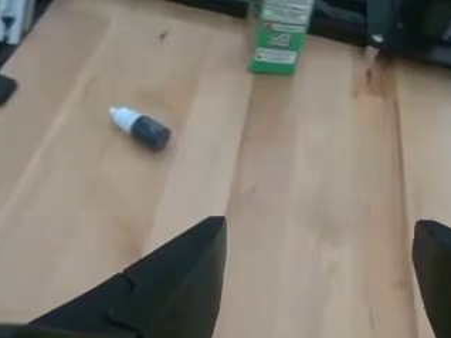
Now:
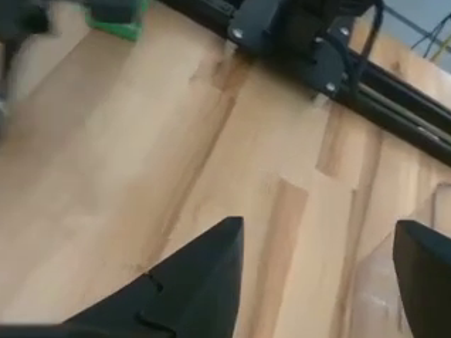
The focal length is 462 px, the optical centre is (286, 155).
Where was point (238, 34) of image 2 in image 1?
[379, 39]
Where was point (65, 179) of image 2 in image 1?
[304, 219]
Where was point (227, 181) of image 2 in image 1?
[429, 180]
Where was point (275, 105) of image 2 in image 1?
[432, 96]
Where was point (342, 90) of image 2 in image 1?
out of view
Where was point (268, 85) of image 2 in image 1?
[417, 79]
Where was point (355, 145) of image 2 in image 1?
out of view
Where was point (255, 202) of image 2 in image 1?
out of view
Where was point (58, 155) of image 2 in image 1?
[288, 199]
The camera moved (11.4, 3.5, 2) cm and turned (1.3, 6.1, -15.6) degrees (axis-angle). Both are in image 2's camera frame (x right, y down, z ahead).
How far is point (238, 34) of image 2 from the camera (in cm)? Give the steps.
In image 1: (379, 39)
Lens distortion: small
With the camera's turn undone = (379, 39) rotated by (-1.3, -6.1, 15.6) degrees = (355, 74)
Parallax in x = 355 - 238 = 117 px
Pixels from centre = 355 - 286 = 69 px
Depth = (focal length * move right - pixels from centre * move ahead) / parallax = (462 * 11.4 - 69 * 2) / 117 = (5266.8 - 138) / 117 = 5128.8 / 117 = 43.8 cm
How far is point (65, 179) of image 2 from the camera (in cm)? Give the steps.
In image 1: (304, 219)
Lens distortion: small
With the camera's turn undone = (304, 219) rotated by (-1.3, -6.1, 15.6) degrees = (236, 226)
Parallax in x = 236 - 65 = 171 px
Pixels from centre = 236 - 286 = -50 px
Depth = (focal length * move right - pixels from centre * move ahead) / parallax = (462 * 11.4 - (-50) * 2) / 171 = (5266.8 - (-100)) / 171 = 5366.8 / 171 = 31.4 cm
